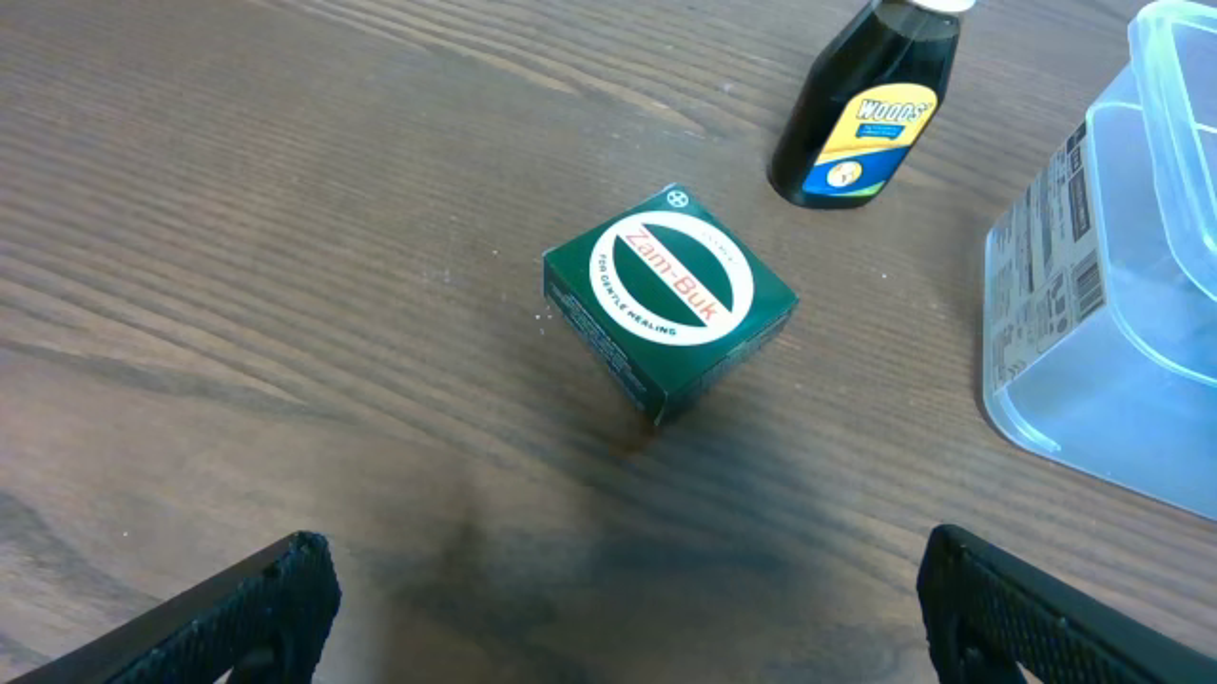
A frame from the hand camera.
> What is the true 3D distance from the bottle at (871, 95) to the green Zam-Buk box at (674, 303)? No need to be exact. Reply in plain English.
Close to 11cm.
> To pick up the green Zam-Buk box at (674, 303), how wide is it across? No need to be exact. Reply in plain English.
About 6cm.
